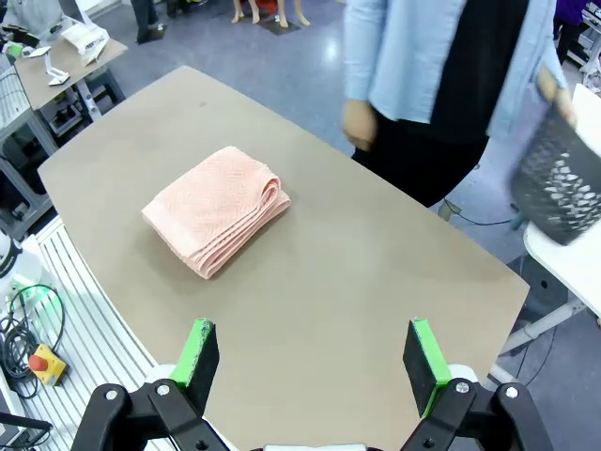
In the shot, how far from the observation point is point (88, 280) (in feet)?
2.554

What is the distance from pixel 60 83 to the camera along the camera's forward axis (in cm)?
131.1

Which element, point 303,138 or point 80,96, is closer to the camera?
point 303,138

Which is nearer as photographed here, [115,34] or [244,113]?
[244,113]

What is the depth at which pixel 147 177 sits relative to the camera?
2.488 feet

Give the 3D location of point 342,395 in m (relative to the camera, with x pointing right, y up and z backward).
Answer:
(0.066, -0.269, -0.513)

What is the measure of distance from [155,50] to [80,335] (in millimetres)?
3018

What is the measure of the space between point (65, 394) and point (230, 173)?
0.677 metres

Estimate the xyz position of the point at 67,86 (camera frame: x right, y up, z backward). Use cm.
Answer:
(-117.8, 72.3, -130.5)

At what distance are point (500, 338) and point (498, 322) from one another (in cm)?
3.2

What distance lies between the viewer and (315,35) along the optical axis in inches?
107.89

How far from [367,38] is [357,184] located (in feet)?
1.031

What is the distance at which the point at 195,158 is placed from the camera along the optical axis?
0.784 m

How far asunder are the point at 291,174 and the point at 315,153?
8.5cm

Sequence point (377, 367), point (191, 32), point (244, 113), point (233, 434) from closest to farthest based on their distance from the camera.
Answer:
point (233, 434), point (377, 367), point (244, 113), point (191, 32)

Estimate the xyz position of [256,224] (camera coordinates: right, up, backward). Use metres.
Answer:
(-0.088, 0.014, -0.655)

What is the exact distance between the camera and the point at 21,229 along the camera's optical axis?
1655mm

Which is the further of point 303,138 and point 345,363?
point 303,138

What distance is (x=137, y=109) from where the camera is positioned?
2.959 feet

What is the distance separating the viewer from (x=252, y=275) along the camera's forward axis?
626mm

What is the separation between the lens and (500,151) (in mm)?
1945

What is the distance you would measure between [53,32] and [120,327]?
243.5cm

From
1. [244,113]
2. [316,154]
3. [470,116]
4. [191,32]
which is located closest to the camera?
[470,116]
